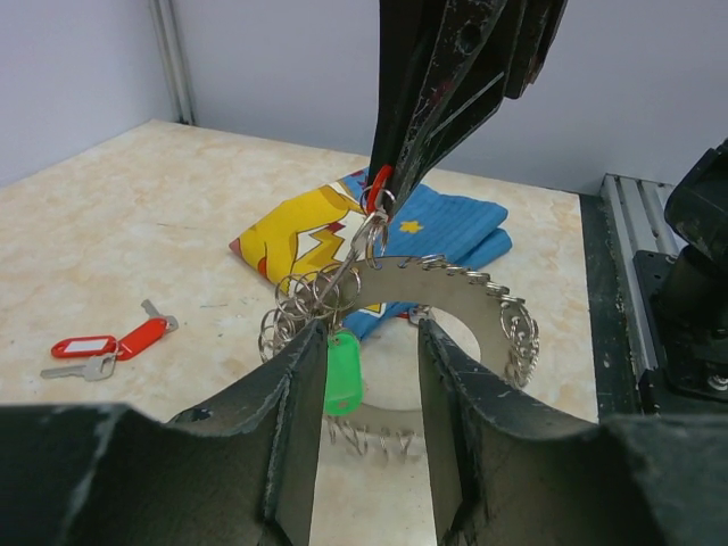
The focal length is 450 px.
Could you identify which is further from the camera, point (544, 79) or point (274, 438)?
point (544, 79)

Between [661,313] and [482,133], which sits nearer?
[661,313]

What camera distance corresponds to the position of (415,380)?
349mm

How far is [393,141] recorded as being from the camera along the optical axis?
0.180 m

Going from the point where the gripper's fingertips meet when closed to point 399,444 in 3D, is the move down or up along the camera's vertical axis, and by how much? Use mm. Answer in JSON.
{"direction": "down", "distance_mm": 97}

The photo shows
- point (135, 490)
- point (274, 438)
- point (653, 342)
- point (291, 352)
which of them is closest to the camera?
point (135, 490)

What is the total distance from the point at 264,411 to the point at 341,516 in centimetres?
22.5

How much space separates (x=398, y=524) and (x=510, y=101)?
0.583 meters

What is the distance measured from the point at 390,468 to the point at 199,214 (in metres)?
0.377

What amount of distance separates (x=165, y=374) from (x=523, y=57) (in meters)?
0.319

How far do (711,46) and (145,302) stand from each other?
0.704 m

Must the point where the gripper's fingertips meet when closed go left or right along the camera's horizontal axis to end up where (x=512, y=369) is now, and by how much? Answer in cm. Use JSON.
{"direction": "right", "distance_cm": 7.1}

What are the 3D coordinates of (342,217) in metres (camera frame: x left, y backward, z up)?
(0.029, -0.483, 0.061)

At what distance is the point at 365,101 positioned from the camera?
708mm

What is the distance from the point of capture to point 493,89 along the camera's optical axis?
0.650 feet

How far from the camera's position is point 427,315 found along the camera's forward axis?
0.403m

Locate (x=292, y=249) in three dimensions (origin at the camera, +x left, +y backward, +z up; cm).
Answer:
(7.5, -43.3, 2.3)

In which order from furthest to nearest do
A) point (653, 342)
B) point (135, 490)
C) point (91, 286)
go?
point (91, 286), point (653, 342), point (135, 490)

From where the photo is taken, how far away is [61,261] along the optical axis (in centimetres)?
44.5

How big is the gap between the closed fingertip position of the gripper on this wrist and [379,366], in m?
0.216

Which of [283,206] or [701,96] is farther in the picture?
[701,96]

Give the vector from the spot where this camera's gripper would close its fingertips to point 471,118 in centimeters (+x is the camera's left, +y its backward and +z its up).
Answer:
(-4.6, -5.4, 9.0)

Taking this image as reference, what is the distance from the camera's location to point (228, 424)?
6.7cm

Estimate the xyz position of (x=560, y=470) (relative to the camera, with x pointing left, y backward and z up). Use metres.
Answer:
(-0.019, -0.043, -0.019)

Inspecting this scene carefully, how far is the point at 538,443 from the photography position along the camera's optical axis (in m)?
0.042

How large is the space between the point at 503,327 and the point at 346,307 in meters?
0.079

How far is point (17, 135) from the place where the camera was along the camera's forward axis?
22.24 inches
